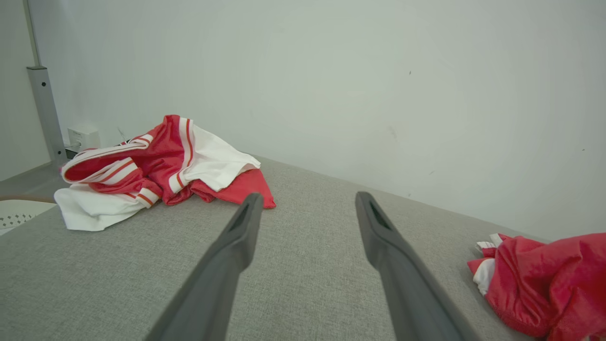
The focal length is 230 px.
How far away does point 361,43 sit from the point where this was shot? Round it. 59 cm.
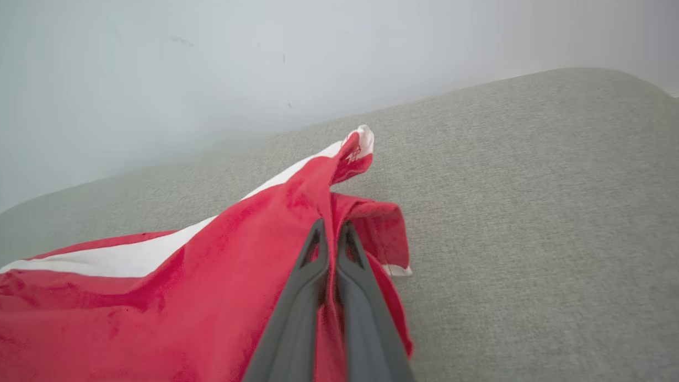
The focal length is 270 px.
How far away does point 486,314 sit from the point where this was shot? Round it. 15 cm.
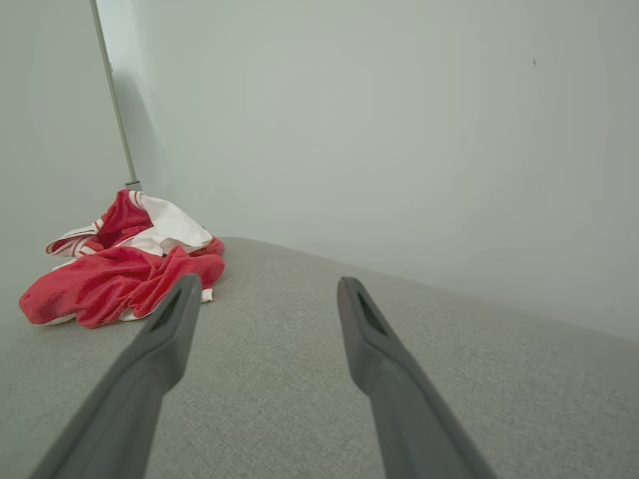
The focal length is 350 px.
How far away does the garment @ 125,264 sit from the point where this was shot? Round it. 36 cm.
